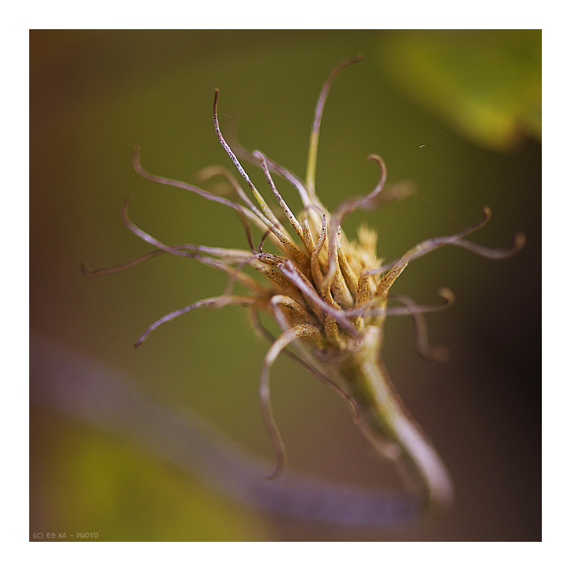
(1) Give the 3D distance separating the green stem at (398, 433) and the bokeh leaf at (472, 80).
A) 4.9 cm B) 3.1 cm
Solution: A
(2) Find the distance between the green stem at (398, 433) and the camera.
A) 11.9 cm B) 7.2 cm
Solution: B
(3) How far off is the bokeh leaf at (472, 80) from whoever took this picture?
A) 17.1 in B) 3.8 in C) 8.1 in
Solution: B
